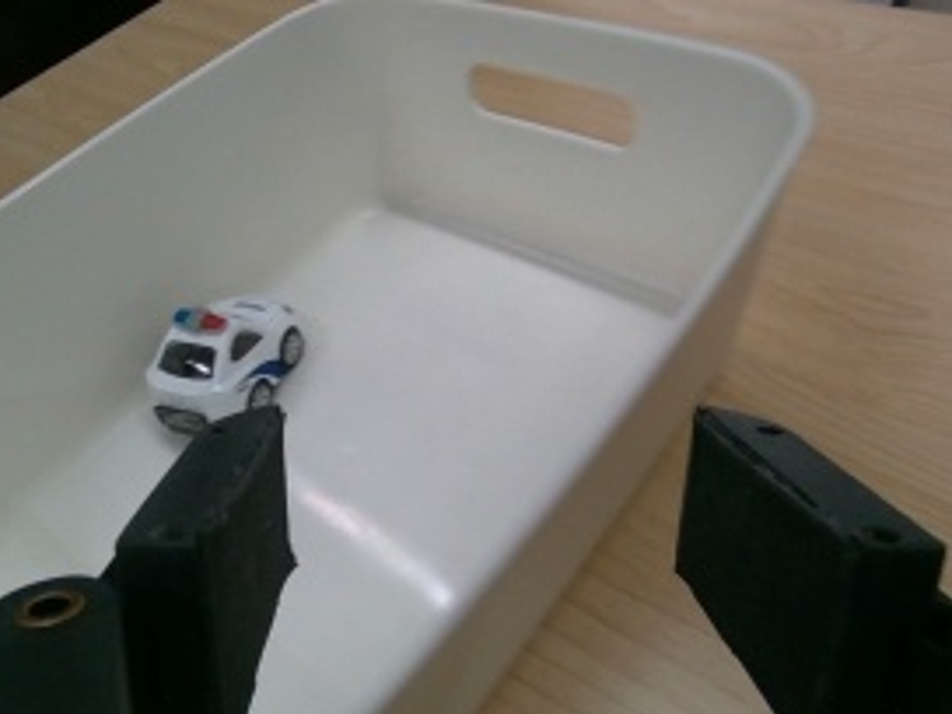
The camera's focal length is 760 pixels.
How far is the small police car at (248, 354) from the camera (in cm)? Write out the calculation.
Actual span ~ 6.0 cm
Opposite edges: (148, 380), (304, 341)
Span in pixels = sqrt((304 - 148)**2 + (380 - 341)**2) = 161 px
Distance from the camera = focal length * actual span / span in pixels = 760 * 6.0 / 161 = 28.3 cm
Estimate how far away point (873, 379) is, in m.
0.26
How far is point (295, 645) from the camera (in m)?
0.23
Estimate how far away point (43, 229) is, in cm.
24.8
